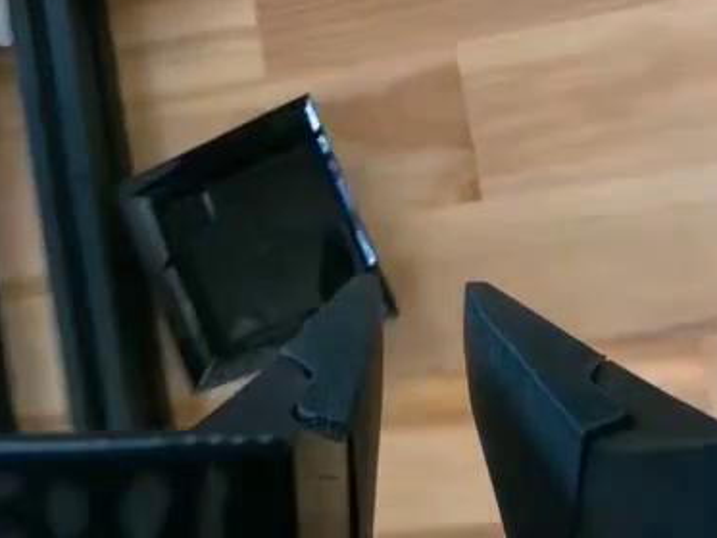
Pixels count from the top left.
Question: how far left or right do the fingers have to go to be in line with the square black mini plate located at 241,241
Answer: Left 4.7 cm.

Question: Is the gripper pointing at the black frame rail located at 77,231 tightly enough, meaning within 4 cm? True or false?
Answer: False.

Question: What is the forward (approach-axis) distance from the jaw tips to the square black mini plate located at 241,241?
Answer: About 6.5 cm.

